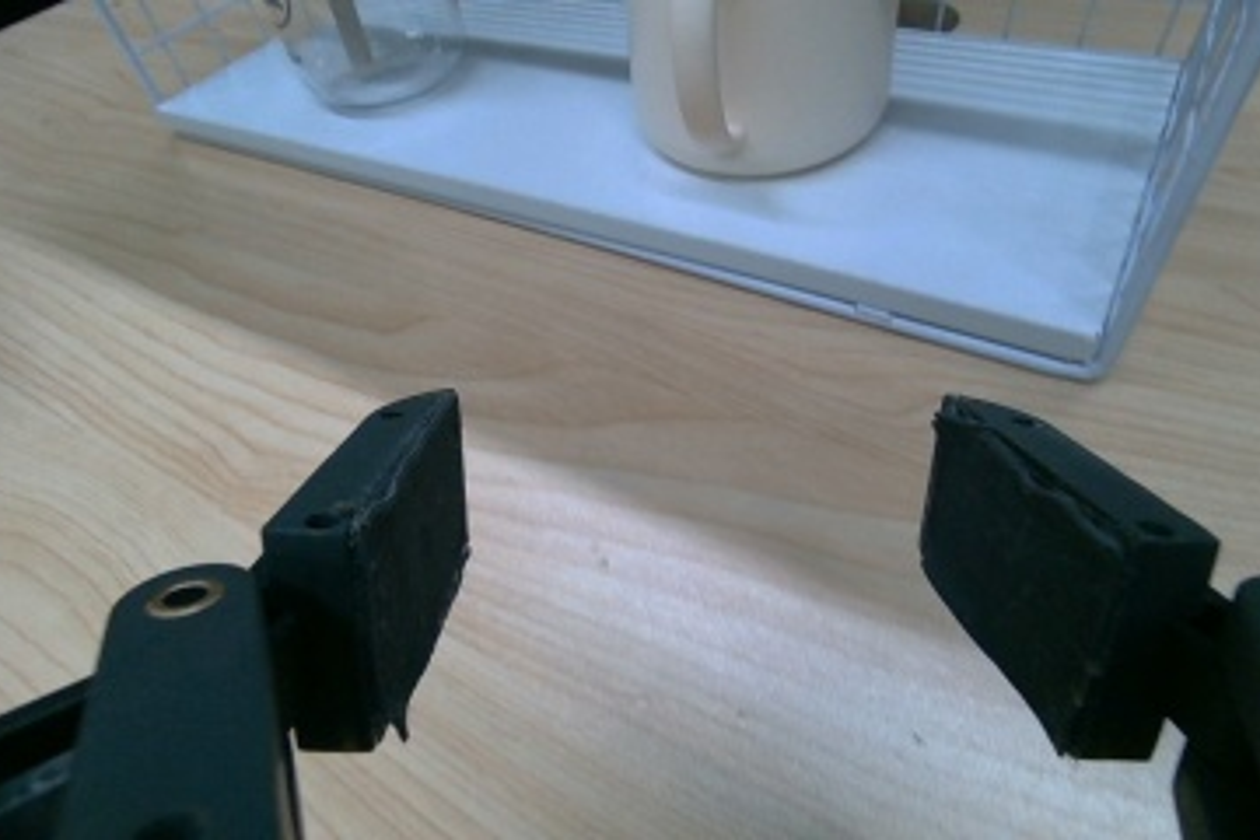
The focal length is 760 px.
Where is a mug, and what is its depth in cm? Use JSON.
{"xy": [761, 82], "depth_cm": 21.3}
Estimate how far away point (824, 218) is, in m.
0.226
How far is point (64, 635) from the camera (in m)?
0.184
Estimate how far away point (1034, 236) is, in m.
0.210
